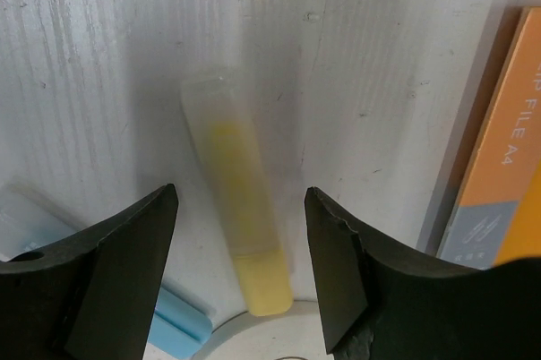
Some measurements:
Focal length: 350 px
Is 6.4 cm more than the distance from the fingertips to the yellow highlighter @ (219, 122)?
=> Yes
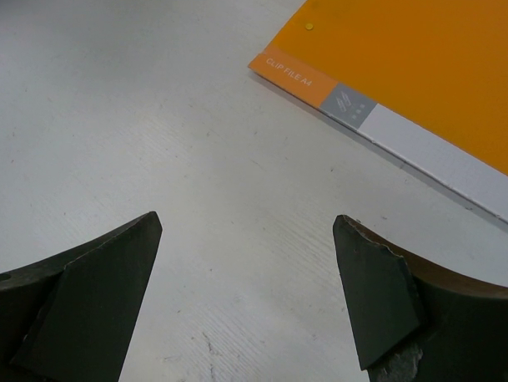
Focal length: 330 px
Is 20 cm more than the distance from the fingertips to the orange notebook?
=> No
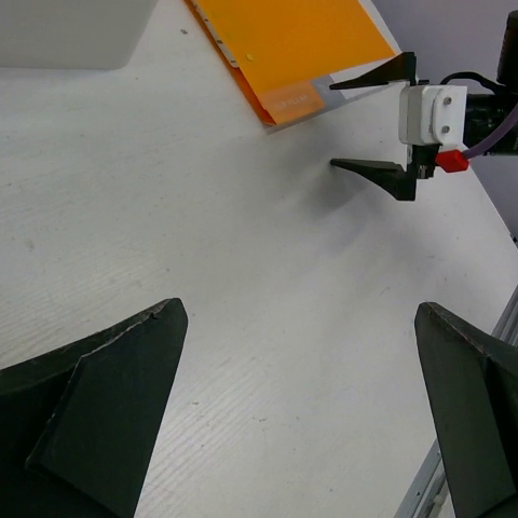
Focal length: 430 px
Is 23 cm more than the distance from the fingertips to the orange folder?
=> No
